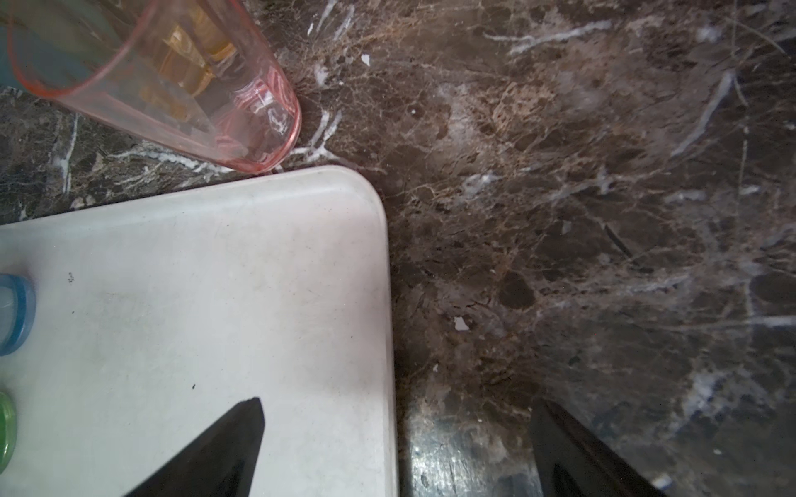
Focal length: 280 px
<question>How far must the fingertips go to be at the short pink tumbler seen at (170, 69)? [metres] A rough figure will do.</question>
<answer>0.14 m</answer>
